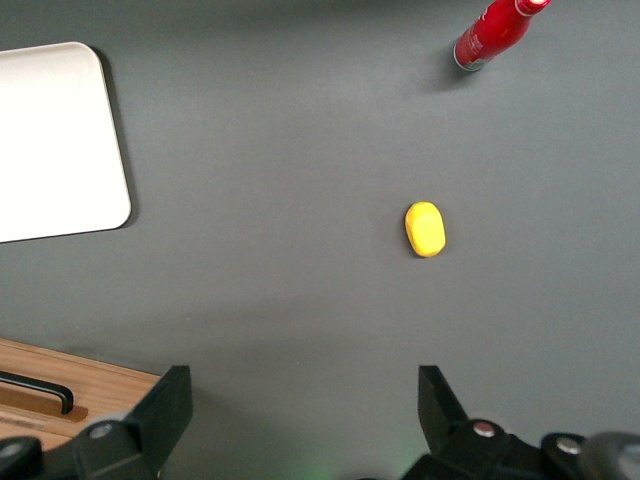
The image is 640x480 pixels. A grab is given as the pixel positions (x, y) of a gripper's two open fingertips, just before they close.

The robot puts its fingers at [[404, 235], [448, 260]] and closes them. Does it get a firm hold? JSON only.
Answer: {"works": false, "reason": "slips"}

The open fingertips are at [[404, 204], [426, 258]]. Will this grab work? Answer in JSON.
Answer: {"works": true}

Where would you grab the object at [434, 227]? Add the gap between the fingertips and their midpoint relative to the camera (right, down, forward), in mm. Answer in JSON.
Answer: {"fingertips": [[400, 235], [445, 220]], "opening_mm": 71, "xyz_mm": [147, -19, 576]}

